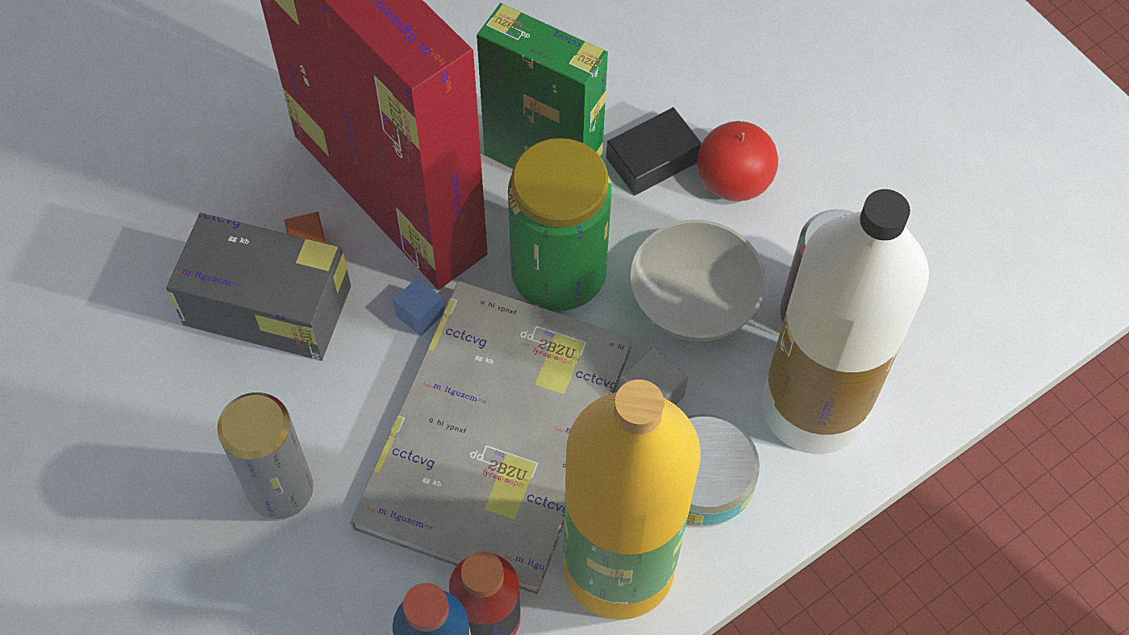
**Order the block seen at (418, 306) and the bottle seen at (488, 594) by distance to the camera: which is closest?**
That's the bottle.

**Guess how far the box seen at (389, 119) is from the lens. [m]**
Roughly 1.16 meters from the viewpoint.

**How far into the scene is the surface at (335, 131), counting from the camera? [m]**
It's 1.29 meters away.

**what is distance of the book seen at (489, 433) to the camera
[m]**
Around 1.25 meters.

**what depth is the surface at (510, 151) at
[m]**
The surface at (510, 151) sits about 1.37 meters away.

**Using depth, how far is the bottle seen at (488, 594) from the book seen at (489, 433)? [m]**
roughly 0.18 meters

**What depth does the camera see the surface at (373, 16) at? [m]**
Roughly 1.11 meters.

